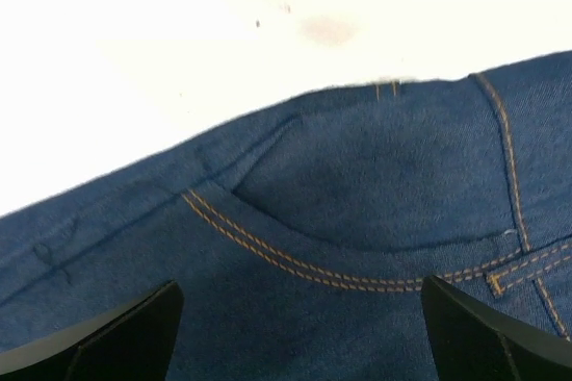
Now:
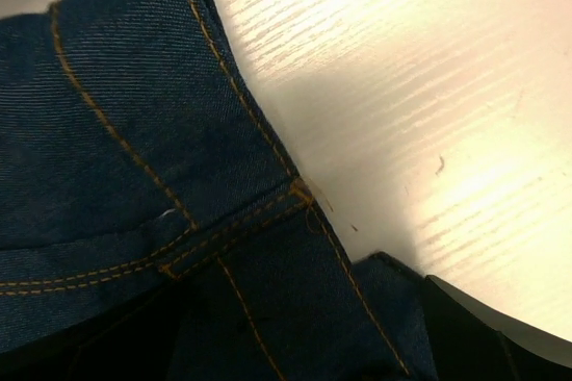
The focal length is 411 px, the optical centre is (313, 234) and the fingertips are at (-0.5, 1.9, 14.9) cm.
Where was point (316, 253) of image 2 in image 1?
out of view
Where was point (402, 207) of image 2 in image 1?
out of view
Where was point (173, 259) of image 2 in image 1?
[502, 272]
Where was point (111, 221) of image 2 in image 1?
[458, 234]
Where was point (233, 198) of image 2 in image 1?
[567, 226]
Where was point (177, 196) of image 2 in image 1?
[524, 219]
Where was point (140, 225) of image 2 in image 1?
[482, 240]
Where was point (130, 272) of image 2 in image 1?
[460, 280]
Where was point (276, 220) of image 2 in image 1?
out of view
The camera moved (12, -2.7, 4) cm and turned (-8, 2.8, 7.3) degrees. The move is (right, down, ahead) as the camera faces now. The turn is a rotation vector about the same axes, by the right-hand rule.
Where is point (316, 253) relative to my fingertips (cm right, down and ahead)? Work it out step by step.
In image 1: out of view, so can't triangulate
Estimated depth ≈ 14.2 cm
Right of the camera = (x − centre x) × depth / focal length = (316 − 313) × 14.2 / 411 = 0.1 cm
Down from the camera = (y − centre y) × depth / focal length = (253 − 234) × 14.2 / 411 = 0.7 cm
Offset = (right, down, depth) − fingertips = (0.1, 0.7, 14.2) − (-0.5, 1.9, 14.9) = (0.6, -1.2, -0.7) cm
Would the fingertips close on that exact spot? maybe
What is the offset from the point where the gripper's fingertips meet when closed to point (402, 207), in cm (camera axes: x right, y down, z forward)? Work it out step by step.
In image 1: out of view, so can't triangulate
Estimated depth ≈ 14.5 cm
Right of the camera = (x − centre x) × depth / focal length = (402 − 313) × 14.5 / 411 = 3.1 cm
Down from the camera = (y − centre y) × depth / focal length = (207 − 234) × 14.5 / 411 = -1.0 cm
Offset = (right, down, depth) − fingertips = (3.1, -1.0, 14.5) − (-0.5, 1.9, 14.9) = (3.6, -2.9, -0.4) cm
Would the fingertips close on that exact spot? no
